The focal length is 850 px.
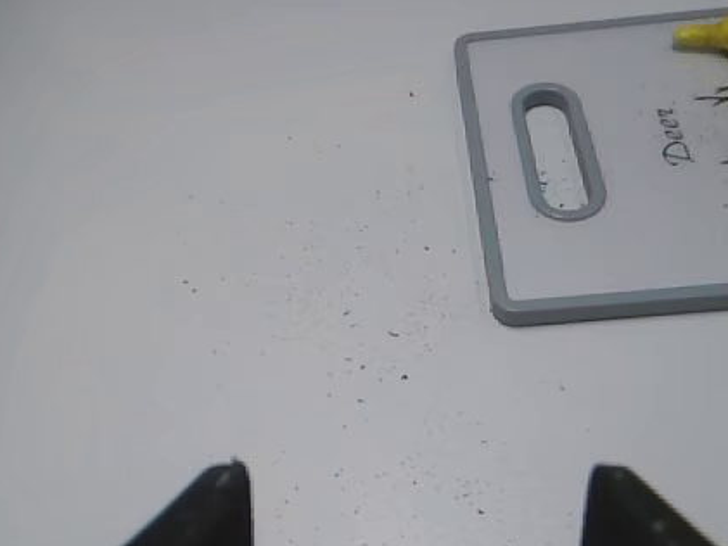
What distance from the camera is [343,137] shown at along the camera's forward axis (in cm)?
50.6

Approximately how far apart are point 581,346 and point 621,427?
0.148 feet

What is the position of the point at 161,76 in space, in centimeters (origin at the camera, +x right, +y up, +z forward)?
(-13.0, 12.7, 56.2)

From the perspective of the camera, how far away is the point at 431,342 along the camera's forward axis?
405 millimetres

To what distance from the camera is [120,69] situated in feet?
1.872

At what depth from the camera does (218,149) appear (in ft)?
1.677

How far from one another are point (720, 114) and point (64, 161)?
0.380 meters

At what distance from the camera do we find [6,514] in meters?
0.373

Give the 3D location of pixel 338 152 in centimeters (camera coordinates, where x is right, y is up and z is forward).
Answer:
(-1.5, 7.0, 49.8)

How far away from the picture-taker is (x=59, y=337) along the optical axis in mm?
432

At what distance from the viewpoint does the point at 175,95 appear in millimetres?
548

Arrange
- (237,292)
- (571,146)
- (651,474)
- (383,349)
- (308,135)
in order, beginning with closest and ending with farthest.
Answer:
(651,474), (383,349), (237,292), (571,146), (308,135)

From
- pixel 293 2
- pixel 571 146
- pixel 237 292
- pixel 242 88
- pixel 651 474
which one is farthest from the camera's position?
pixel 293 2

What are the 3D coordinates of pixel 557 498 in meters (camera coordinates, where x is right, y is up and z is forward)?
(0.081, -0.094, 0.348)

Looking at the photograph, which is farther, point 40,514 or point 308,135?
point 308,135

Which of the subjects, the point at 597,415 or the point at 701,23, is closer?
the point at 597,415

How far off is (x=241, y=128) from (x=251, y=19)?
11.2cm

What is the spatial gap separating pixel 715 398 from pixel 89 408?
286 mm

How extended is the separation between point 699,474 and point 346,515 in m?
0.148

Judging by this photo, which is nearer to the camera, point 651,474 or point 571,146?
point 651,474

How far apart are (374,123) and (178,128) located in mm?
120

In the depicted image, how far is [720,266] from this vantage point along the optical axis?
0.407m

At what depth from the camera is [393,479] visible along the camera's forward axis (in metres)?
0.362
